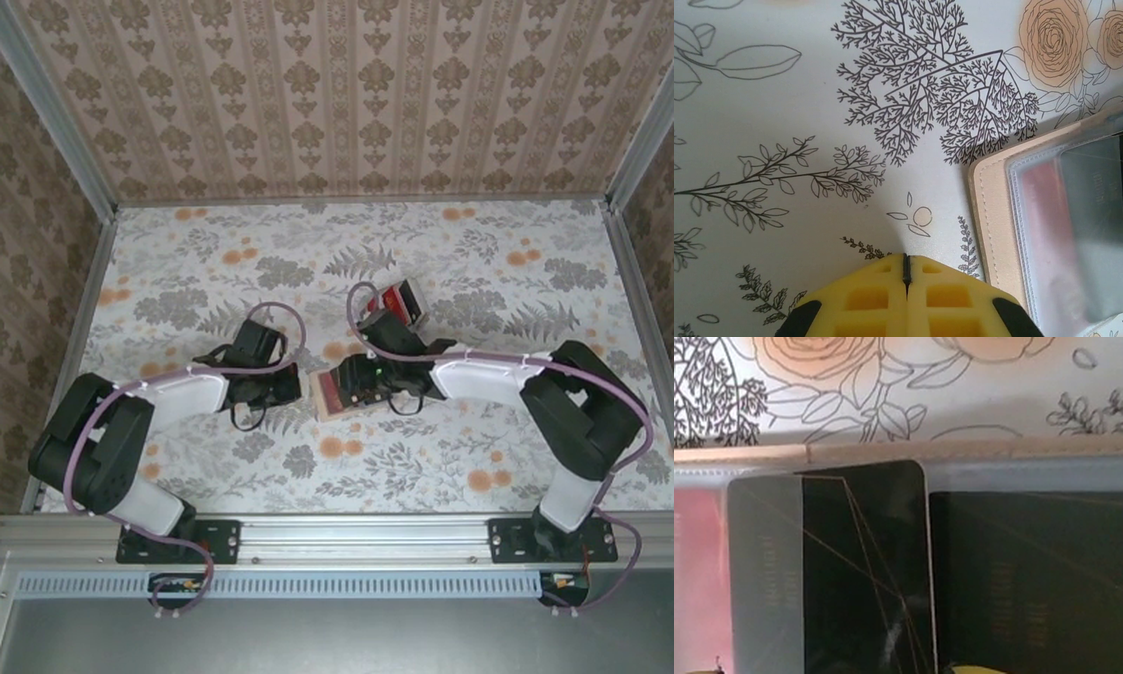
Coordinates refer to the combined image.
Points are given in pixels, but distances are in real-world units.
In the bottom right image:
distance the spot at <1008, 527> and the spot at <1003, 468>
1.1 cm.
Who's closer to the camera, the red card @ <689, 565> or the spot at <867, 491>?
The spot at <867, 491>.
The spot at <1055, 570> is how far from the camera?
10.1 cm.
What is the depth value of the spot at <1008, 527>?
10.4 cm.
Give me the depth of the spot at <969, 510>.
10.6 cm.
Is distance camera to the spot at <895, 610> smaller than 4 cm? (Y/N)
N.
